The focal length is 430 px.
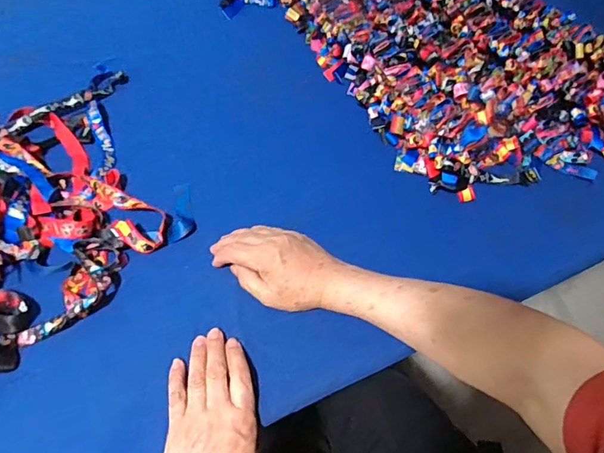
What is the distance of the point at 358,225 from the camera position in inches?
23.95

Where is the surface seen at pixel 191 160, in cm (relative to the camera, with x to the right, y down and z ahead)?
(-16.9, -10.4, 67.3)

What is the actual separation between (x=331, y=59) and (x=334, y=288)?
0.46 meters

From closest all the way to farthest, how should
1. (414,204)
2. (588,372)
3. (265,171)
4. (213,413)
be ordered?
(588,372)
(213,413)
(414,204)
(265,171)

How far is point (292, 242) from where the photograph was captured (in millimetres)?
497

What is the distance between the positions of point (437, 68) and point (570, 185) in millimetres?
278

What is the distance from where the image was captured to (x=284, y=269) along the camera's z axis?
47.8 centimetres

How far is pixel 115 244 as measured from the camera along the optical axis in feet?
1.84

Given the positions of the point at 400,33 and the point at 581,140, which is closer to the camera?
the point at 581,140

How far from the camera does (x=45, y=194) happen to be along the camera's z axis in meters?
0.59

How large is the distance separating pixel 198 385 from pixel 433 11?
0.76 metres

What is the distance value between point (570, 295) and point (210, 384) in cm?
120.1

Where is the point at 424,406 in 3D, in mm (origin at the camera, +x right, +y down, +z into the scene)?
(176, 255, 615)

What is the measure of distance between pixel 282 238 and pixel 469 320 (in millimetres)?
221

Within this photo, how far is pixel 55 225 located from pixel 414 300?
43.8 cm

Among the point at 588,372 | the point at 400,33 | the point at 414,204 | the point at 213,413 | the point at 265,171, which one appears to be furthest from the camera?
the point at 400,33

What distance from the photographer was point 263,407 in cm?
45.8

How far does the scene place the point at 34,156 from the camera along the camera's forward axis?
2.133 ft

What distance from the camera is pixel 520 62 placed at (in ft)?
2.21

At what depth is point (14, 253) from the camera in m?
0.56

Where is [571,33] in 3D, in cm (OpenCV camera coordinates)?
(50.2, -36.0, 71.7)

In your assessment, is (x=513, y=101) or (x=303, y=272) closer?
(x=303, y=272)

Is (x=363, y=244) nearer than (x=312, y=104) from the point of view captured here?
Yes
